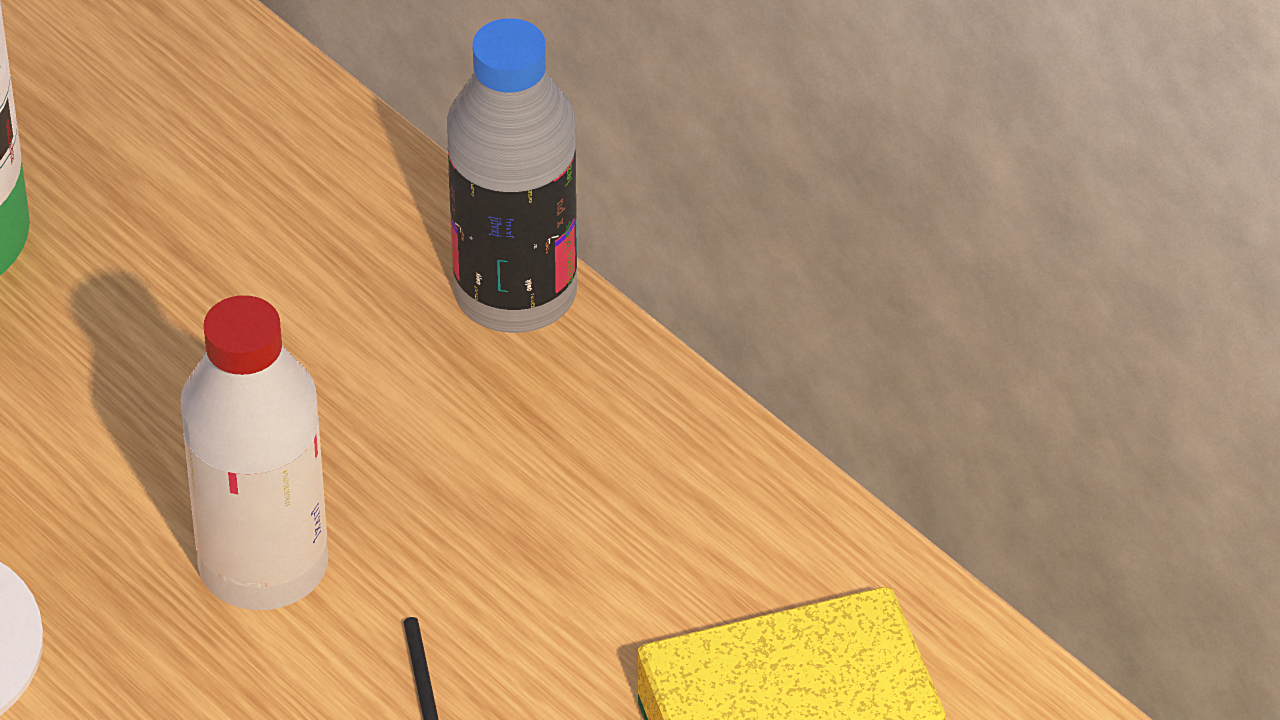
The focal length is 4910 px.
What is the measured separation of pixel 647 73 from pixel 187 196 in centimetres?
49.5

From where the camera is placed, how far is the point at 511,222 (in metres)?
2.06

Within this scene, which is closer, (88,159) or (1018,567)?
(88,159)

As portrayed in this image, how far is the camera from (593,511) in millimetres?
2044

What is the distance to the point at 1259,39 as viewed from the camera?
217.3cm

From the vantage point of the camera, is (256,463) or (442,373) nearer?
(256,463)

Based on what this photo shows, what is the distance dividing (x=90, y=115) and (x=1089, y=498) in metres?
0.59

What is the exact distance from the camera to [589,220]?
2742mm

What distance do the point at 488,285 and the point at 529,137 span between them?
8.9cm

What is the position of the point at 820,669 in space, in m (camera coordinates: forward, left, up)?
(1.944, -0.072, -0.123)

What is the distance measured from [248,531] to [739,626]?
0.659 feet

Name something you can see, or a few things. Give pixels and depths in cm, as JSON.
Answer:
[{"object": "bottle", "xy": [512, 184], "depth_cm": 203.7}]

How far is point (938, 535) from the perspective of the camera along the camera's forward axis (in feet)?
8.64

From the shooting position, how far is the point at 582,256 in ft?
9.09

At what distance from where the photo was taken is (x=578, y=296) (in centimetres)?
212.2

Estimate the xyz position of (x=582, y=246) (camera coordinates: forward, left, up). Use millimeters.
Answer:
(2765, 32, 64)

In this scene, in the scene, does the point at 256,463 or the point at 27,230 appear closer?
the point at 256,463

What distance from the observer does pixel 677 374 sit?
2.09 meters
